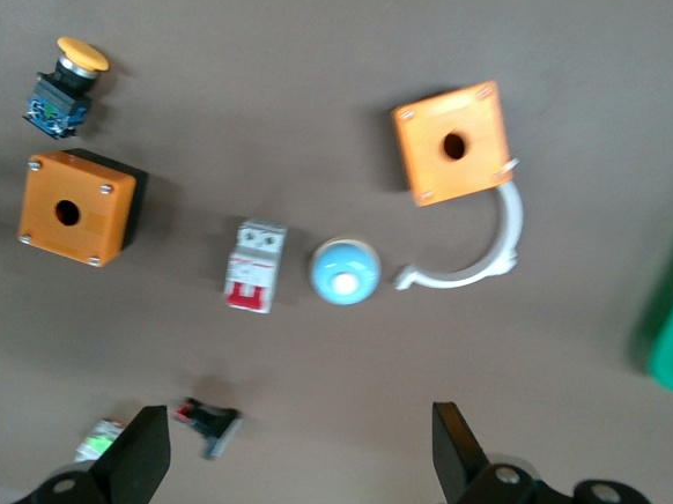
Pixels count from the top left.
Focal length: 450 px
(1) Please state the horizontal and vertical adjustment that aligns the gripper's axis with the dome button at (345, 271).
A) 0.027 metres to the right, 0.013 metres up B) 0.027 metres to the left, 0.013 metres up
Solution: A)
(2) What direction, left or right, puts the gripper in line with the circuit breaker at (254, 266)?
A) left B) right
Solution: A)
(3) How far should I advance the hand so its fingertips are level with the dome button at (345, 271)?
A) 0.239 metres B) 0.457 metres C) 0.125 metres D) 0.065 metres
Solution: A)
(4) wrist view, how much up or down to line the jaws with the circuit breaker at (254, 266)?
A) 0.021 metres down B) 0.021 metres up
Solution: B)
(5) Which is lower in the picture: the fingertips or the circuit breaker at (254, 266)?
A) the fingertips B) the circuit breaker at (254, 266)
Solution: A)
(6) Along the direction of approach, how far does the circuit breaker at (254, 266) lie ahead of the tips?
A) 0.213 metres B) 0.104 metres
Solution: A)
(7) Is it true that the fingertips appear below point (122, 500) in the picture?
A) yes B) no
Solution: B)
